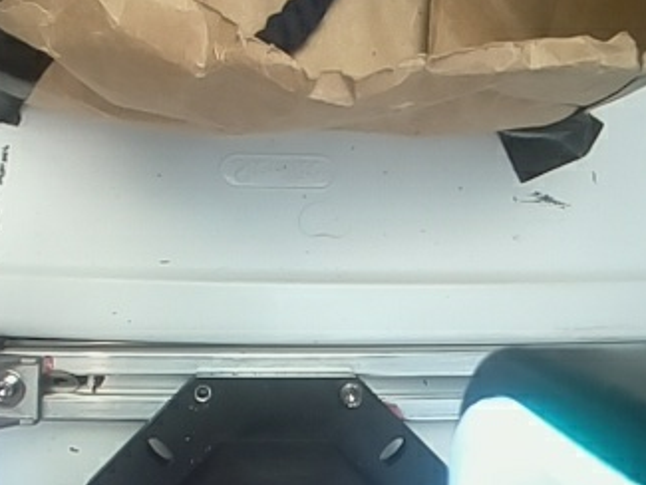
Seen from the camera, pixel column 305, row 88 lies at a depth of 15.3 cm.
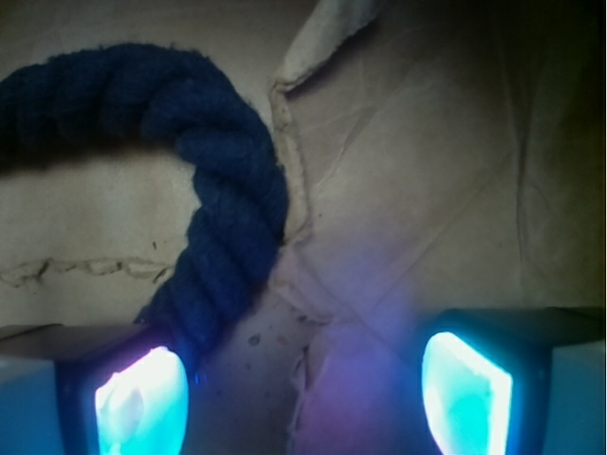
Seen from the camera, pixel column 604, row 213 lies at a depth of 6.2 cm.
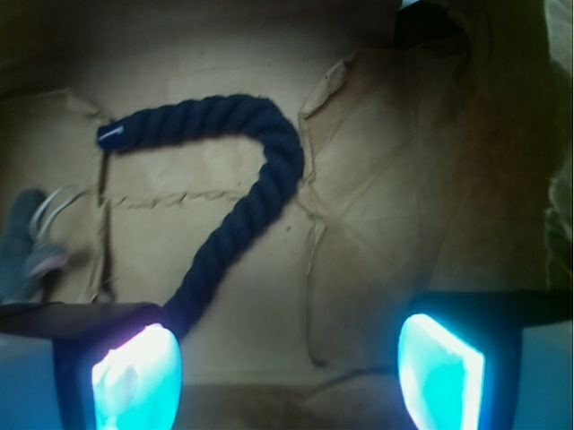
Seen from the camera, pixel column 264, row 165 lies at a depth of 13.5 cm.
